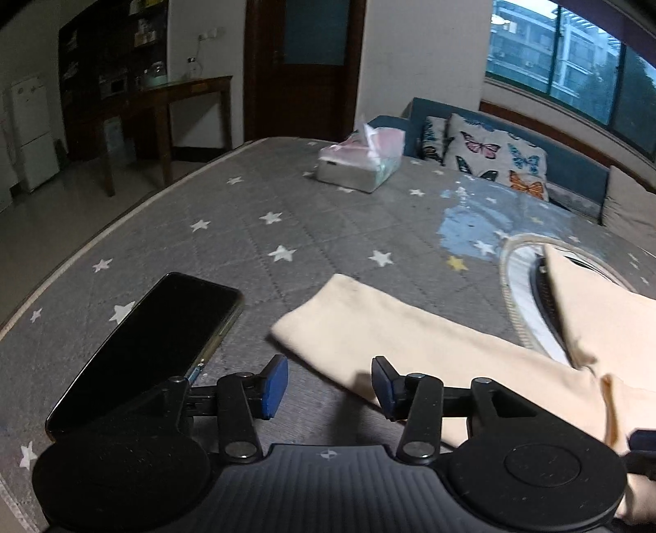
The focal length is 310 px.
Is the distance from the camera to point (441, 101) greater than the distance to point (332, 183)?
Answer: yes
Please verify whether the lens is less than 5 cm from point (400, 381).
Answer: no
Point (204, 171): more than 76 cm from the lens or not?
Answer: no
